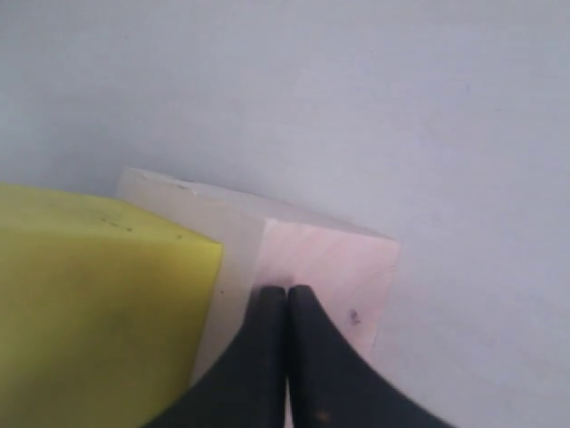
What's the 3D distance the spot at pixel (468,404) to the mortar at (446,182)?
This photo doesn't show any mortar.
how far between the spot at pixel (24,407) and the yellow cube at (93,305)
Roughly 22 mm.
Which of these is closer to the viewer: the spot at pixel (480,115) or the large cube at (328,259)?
The large cube at (328,259) is in front.
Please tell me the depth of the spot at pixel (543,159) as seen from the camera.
I'd say 150 mm.
